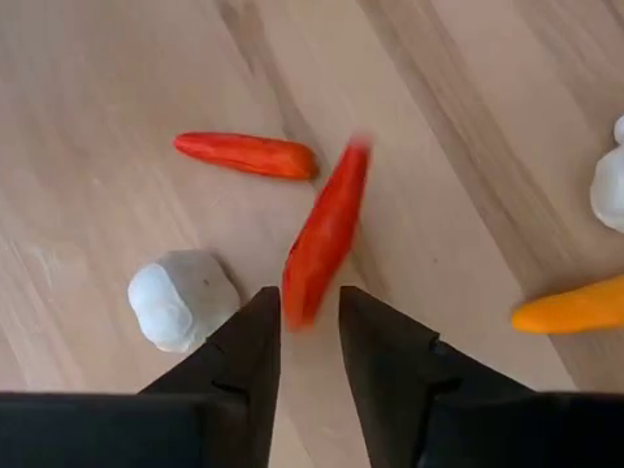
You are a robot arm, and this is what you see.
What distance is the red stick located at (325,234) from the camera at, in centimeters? approximately 14.5 cm
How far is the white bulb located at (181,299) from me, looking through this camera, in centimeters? approximately 13.0 cm
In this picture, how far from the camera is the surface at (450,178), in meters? approximately 0.153 m
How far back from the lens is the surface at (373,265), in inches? approximately 6.1 in
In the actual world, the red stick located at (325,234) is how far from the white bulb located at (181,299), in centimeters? approximately 5.2 cm
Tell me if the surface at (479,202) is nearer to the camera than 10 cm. nope
